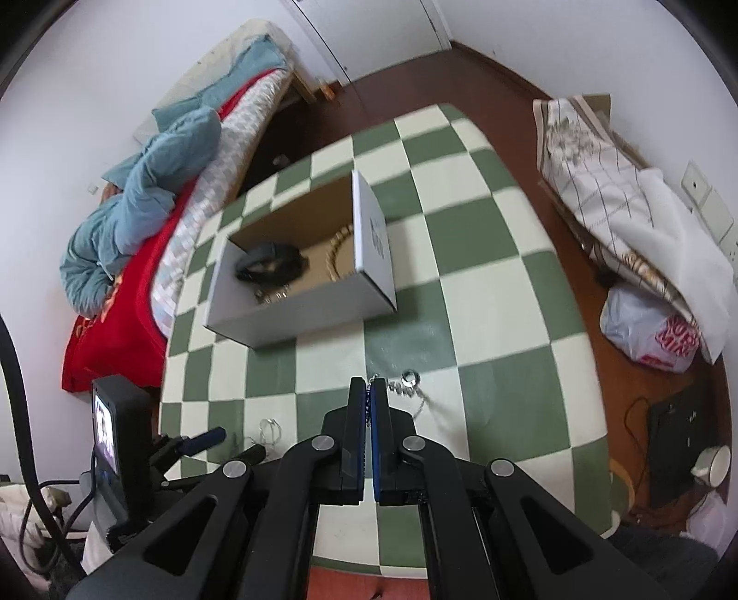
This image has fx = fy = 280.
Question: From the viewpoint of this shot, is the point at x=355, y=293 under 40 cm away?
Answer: yes

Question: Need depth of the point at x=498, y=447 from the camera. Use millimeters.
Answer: Close to 173 mm.

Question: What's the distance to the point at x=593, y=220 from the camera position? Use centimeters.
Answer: Depth: 42.7 cm.

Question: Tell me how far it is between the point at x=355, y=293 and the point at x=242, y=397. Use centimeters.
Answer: Around 19.1 cm, point to point.

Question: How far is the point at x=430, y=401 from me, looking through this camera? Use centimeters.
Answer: It's 21.0 cm away.

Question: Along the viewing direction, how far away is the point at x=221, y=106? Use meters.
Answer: The depth is 1.307 m.

